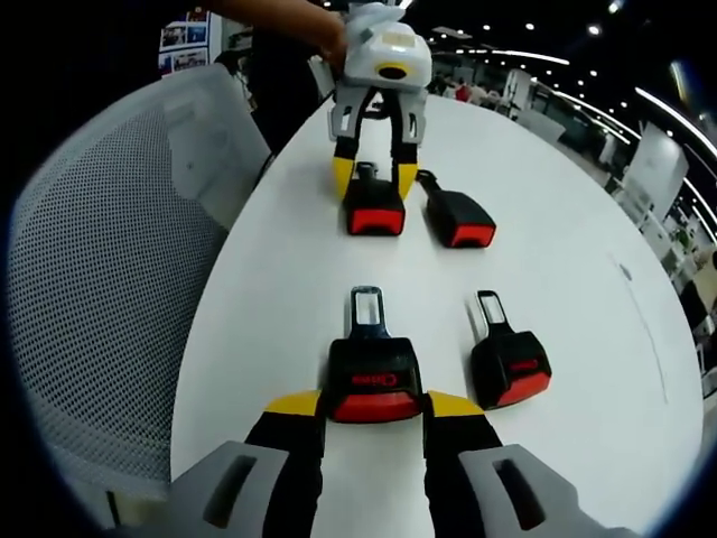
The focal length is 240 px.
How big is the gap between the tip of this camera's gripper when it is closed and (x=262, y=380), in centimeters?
7.4

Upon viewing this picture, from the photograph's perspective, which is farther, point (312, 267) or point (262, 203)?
point (262, 203)

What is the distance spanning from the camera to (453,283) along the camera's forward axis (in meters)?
0.201

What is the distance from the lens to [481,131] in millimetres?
601

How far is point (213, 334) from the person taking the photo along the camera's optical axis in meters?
0.151

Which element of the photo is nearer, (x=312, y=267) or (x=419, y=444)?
(x=419, y=444)

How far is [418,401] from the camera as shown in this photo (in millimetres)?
109

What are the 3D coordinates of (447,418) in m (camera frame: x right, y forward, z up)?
(0.032, 0.078, -0.056)

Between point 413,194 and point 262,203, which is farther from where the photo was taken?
point 413,194

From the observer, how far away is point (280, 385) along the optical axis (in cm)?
13.7

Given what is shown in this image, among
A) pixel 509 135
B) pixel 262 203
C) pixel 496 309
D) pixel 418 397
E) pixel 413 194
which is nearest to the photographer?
pixel 418 397

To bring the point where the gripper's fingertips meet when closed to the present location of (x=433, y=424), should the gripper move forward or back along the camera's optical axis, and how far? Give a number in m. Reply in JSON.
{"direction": "back", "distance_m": 0.048}

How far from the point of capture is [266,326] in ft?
0.529

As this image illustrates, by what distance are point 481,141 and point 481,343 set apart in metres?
0.595

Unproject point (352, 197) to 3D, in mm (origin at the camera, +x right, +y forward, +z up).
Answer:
(-14, 218, 76)

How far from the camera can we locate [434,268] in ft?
0.686

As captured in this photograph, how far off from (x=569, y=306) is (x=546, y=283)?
4.2 centimetres

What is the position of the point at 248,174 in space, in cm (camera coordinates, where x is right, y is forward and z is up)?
(-18.6, 31.5, 16.2)

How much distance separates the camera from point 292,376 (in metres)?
0.142

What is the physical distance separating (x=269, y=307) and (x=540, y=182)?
0.580m

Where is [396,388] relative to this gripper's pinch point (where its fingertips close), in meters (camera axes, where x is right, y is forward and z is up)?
(0.011, -0.016, 0.007)

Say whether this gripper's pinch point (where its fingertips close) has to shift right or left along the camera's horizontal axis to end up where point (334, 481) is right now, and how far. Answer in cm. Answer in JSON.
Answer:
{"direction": "left", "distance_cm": 2.3}

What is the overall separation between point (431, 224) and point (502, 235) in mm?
94

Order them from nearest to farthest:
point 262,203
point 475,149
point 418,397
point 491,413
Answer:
point 418,397 < point 491,413 < point 262,203 < point 475,149

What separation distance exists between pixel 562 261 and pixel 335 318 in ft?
0.982

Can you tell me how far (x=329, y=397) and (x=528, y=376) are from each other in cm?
12.2

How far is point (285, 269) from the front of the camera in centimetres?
19.5
